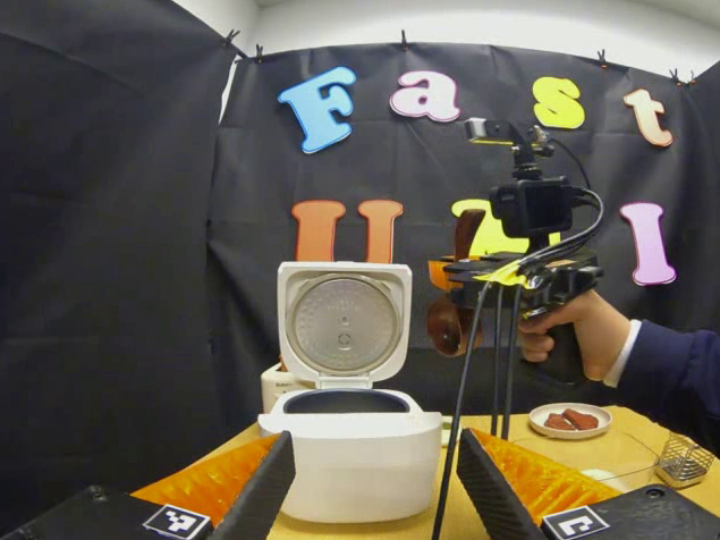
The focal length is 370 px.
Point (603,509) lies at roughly 5.6 cm from the camera.
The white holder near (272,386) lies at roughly 63.4 cm from the camera.
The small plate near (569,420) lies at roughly 63.0 cm from the camera.
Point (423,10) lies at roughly 111.0 cm from the camera.
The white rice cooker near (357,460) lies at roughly 33.6 cm from the camera.
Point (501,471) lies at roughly 9.9 cm from the camera.
